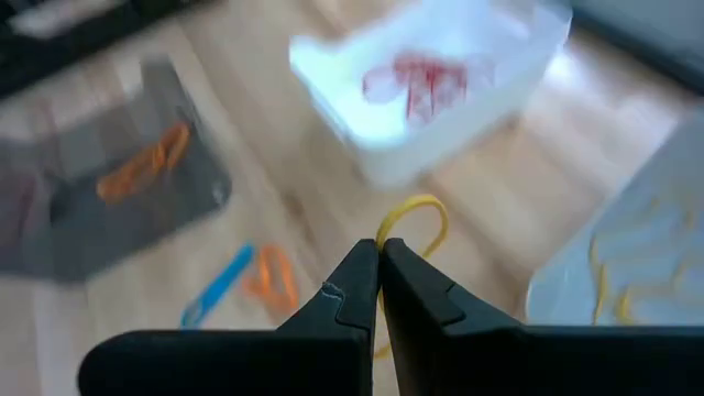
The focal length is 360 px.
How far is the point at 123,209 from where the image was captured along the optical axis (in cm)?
34.3

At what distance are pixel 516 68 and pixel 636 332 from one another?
10.32 inches

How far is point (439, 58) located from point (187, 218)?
0.29m

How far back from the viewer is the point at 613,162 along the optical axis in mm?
294

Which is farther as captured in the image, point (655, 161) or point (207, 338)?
point (655, 161)

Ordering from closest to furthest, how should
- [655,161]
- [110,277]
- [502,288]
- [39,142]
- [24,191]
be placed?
[502,288] → [655,161] → [110,277] → [24,191] → [39,142]

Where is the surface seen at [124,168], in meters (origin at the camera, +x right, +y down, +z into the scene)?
(-0.234, -0.028, 0.368)

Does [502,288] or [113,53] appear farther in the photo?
[113,53]

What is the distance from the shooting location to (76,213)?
0.35 metres

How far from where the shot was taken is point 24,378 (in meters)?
0.28

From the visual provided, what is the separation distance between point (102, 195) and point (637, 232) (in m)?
0.47

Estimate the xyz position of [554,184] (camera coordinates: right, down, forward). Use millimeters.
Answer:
(167, -10, 293)

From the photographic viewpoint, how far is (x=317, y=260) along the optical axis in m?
0.29

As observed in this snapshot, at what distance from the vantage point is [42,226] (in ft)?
1.12

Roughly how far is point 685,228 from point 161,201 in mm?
430

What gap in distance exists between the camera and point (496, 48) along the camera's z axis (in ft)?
1.14

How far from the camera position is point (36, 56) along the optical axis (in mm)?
459

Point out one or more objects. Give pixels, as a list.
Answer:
- thin yellow rubber band (411, 220)
